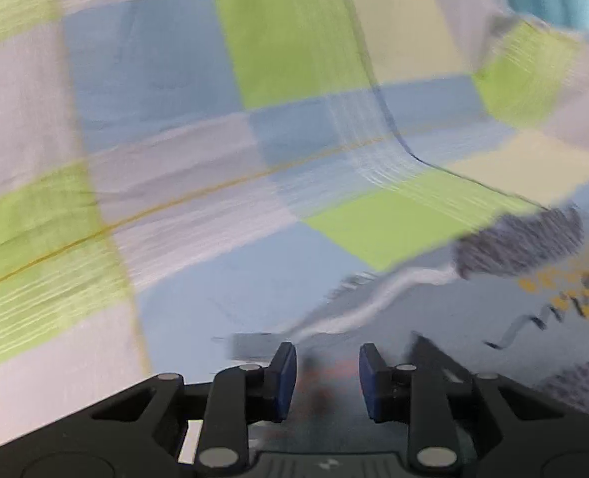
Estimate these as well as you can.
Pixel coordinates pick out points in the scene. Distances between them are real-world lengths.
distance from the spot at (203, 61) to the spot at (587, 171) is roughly 0.43 m
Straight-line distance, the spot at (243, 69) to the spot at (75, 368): 0.33 m.
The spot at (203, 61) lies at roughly 0.34 m from the camera.
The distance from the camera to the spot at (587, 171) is 0.31 m.
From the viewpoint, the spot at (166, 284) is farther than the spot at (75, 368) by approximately 0.08 m.
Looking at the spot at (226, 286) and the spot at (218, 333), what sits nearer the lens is the spot at (218, 333).
